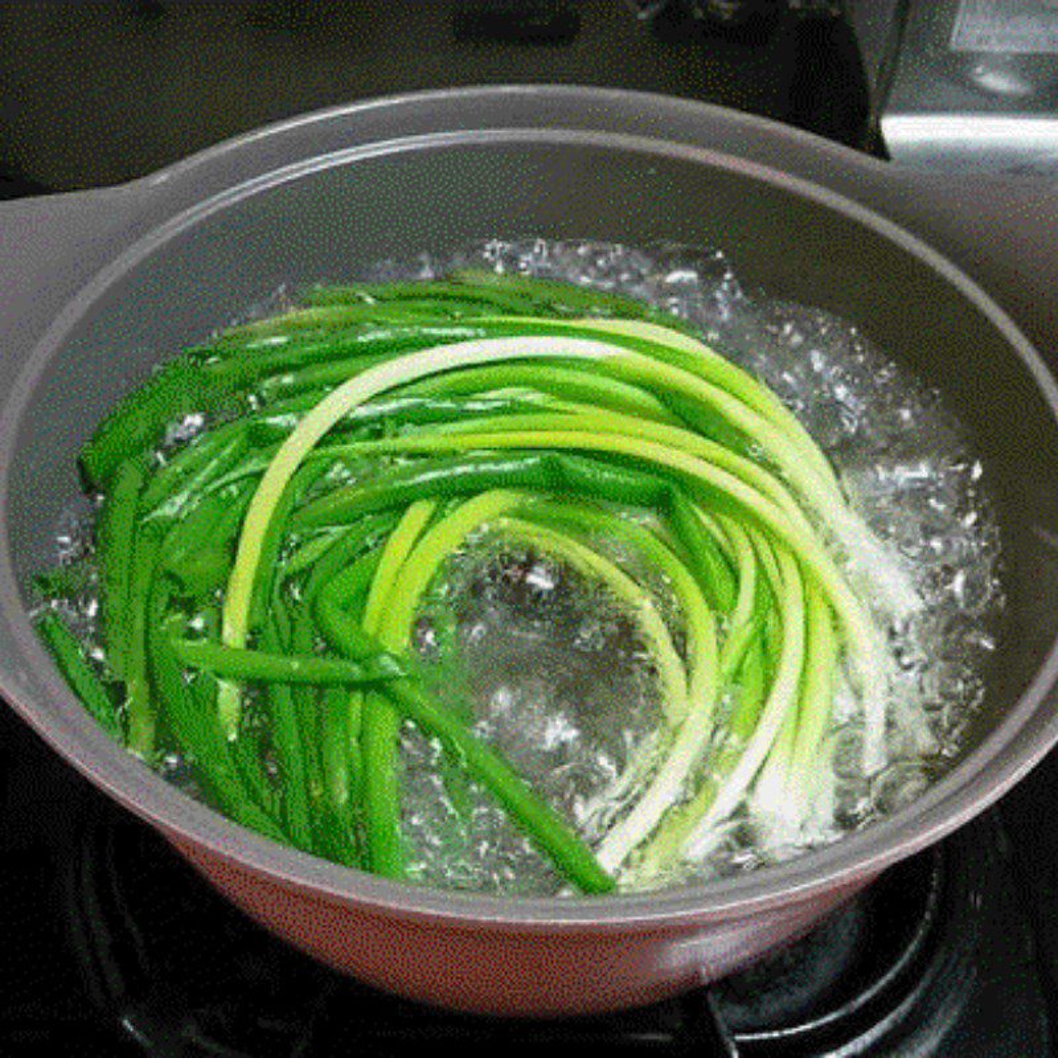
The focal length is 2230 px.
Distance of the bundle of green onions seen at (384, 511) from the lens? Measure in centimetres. 51.5 cm
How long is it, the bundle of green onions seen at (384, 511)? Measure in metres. 0.195 m
